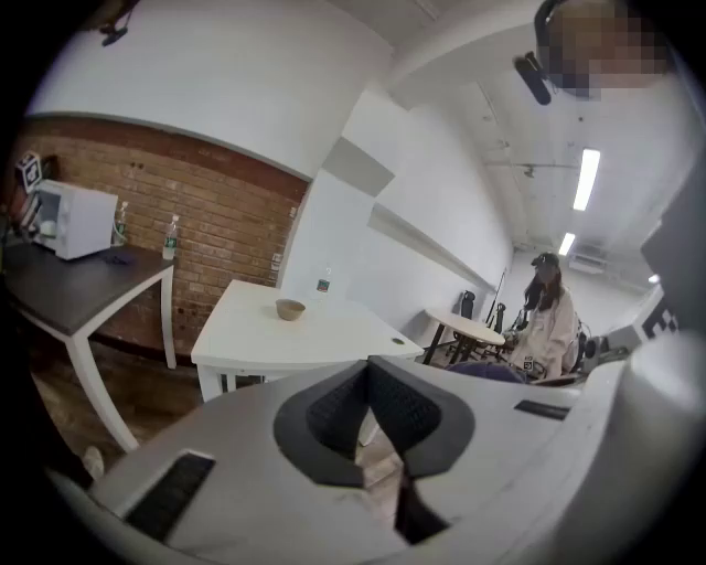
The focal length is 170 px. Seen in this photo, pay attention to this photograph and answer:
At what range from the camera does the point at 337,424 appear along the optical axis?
7.2cm

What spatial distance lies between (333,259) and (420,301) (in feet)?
3.716

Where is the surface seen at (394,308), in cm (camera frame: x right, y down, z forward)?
(32.7, 26.2, 152.1)

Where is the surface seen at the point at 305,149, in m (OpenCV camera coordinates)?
(-0.306, -0.737, 0.769)

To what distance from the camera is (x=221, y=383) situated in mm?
323

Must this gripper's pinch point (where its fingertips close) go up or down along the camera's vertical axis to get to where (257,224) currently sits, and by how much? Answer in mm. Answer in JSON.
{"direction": "up", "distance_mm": 369}

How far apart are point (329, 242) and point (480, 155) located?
8.186 ft

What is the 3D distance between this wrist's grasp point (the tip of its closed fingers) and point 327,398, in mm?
48

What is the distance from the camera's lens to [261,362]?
35.7cm

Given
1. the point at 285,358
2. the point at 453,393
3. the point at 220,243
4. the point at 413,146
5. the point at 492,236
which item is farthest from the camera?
the point at 492,236

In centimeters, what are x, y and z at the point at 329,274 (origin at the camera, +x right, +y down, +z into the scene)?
(-18.1, -3.8, 99.1)

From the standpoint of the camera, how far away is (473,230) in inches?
73.48

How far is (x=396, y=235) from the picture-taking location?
1.331 meters

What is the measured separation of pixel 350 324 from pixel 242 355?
0.476 metres

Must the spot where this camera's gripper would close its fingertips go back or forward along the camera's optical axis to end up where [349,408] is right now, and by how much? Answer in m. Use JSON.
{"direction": "back", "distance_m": 0.027}

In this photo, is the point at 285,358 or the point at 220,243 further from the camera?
the point at 220,243

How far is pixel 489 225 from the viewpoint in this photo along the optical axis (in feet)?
6.802

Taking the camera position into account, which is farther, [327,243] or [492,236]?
[492,236]

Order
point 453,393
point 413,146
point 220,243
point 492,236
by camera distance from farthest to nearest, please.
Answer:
point 492,236 → point 413,146 → point 220,243 → point 453,393

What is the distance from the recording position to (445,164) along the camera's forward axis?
4.552 feet

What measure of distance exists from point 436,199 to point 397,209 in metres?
0.514

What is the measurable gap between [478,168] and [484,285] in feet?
6.150

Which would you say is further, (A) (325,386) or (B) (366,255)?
(B) (366,255)

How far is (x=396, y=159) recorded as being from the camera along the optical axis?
0.991 metres

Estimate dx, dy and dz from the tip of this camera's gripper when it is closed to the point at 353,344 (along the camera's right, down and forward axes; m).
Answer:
(-0.029, 0.184, 0.479)

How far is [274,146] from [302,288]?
0.812m

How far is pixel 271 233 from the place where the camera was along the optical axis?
0.877 meters
